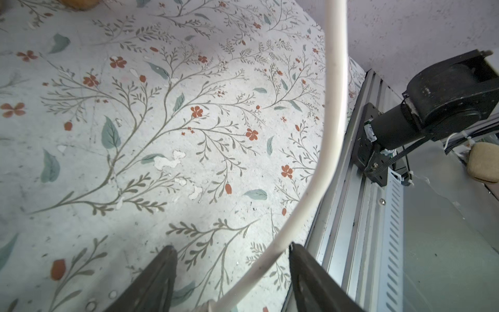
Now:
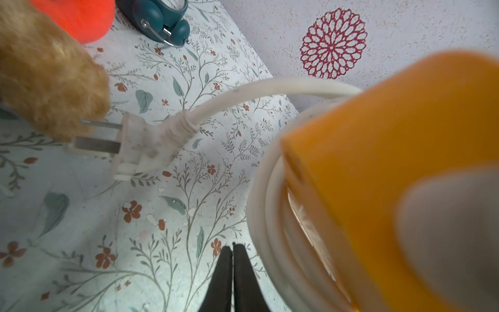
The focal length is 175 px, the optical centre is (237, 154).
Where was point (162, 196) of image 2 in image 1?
[146, 62]
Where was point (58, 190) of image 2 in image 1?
[64, 35]
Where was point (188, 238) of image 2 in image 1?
[167, 95]
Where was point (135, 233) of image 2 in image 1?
[117, 75]
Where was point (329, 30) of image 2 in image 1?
out of view
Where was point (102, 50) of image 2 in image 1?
out of view
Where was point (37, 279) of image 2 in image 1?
[41, 75]
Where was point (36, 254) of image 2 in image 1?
[43, 63]
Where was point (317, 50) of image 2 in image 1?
out of view
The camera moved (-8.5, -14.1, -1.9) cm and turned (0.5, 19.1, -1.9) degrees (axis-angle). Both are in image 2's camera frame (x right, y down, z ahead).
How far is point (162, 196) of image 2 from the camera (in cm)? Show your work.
Same point in image 1: (146, 62)
Lens distortion: small, but non-square pixels can throw off triangulation
Depth ≈ 17.5 cm
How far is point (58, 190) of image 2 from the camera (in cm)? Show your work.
Same point in image 1: (64, 35)
Lens distortion: small, but non-square pixels can throw off triangulation
Depth ≈ 12.7 cm
